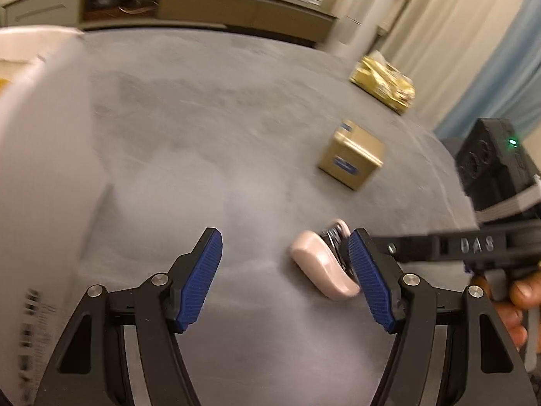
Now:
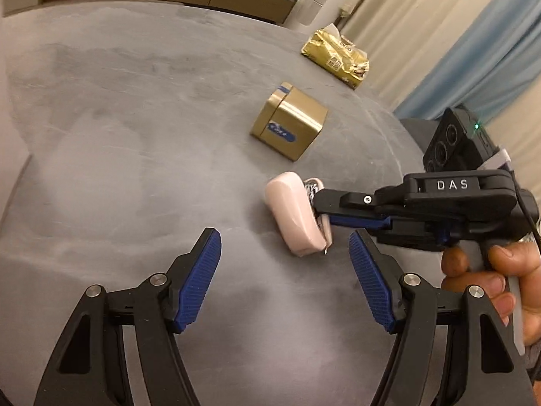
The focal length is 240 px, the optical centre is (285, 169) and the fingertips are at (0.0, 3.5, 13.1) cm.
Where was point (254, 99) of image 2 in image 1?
[317, 132]
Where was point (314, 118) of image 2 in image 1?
[375, 154]
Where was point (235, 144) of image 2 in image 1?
[305, 177]
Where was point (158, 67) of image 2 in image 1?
[226, 101]
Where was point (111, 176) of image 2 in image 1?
[197, 207]
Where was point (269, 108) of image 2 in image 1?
[336, 145]
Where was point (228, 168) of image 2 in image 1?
[301, 199]
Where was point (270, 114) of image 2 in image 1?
[336, 150]
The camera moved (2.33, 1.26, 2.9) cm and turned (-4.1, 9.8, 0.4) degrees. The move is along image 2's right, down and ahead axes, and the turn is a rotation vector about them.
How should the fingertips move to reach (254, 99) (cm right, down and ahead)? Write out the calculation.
Match in image 1: (317, 132)
Lens distortion: small
With the camera's turn undone = (317, 132) rotated by (4.1, -9.8, -0.4) degrees = (276, 114)
Shift in x = 276 - 254 = 22 px
Pixels from centre = 276 - 285 = -9 px
Depth = (focal length × move right - pixels from centre × move ahead) / shift = (240 × 2.33 - (-9) × 2.9) / 22 = (559.2 - (-26.1)) / 22 = 585.3 / 22 = 26.6 cm
Right of the camera ≈ -3.5 cm
Down from the camera ≈ -8.1 cm
From the fingertips = (right, down, depth) - fingertips = (-3.5, -8.1, 26.6) - (0.0, 3.5, 13.1) = (-3.5, -11.6, 13.5) cm
Between the fingers? no
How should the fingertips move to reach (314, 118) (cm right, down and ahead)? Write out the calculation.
Match in image 1: (375, 154)
Lens distortion: small
With the camera's turn undone = (375, 154) rotated by (4.1, -9.8, -0.4) degrees = (331, 137)
Shift in y = 137 - 118 = 19 px
Pixels from centre = 137 - 169 = -32 px
Depth = (focal length × move down - pixels from centre × move ahead) / shift = (240 × 1.26 - (-32) × 2.9) / 19 = (302.4 - (-92.8)) / 19 = 395.2 / 19 = 20.8 cm
Right of the camera ≈ 2.7 cm
Down from the camera ≈ -4.5 cm
From the fingertips = (right, down, depth) - fingertips = (2.7, -4.5, 20.8) - (0.0, 3.5, 13.1) = (2.7, -8.0, 7.7) cm
Between the fingers? no
